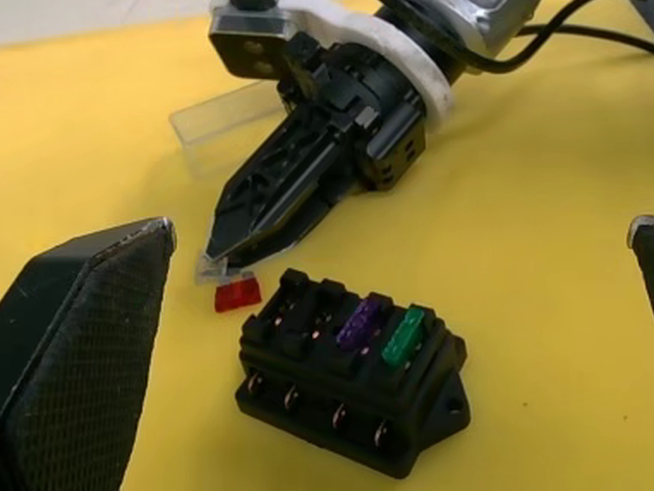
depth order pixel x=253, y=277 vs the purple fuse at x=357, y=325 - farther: pixel x=253, y=277
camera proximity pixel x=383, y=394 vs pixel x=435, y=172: pixel x=383, y=394
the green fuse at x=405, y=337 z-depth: 20 centimetres
